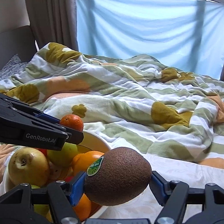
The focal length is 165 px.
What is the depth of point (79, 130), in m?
0.219
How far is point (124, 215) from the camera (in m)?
0.215
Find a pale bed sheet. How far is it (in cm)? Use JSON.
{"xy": [213, 176], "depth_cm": 25.8}
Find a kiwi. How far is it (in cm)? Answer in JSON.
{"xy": [118, 176], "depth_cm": 11.4}
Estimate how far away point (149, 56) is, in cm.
110.0
